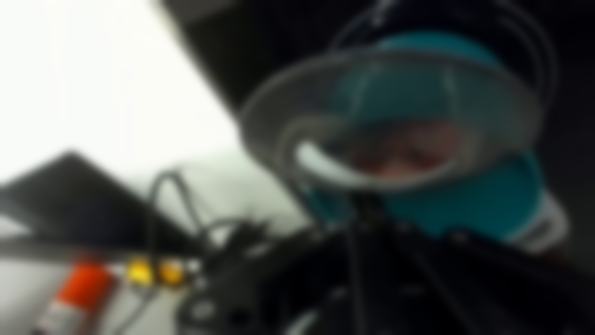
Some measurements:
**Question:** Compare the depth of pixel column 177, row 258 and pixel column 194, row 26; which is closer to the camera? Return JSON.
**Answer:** {"estimate": "pixel column 194, row 26"}

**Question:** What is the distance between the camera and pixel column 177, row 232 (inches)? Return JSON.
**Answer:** {"estimate_in": 19.5}

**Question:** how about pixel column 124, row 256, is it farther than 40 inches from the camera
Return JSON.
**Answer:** {"estimate": false}

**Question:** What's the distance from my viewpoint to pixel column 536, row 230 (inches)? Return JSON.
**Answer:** {"estimate_in": 7.0}

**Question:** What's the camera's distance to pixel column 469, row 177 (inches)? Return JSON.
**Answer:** {"estimate_in": 5.9}

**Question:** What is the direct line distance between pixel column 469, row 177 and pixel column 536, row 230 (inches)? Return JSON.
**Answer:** {"estimate_in": 2.4}

